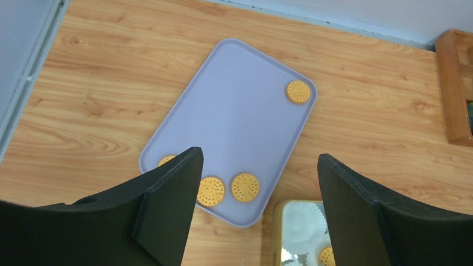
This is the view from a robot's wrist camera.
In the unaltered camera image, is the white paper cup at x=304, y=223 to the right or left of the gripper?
Right
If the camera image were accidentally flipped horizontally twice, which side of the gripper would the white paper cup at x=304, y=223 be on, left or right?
Right
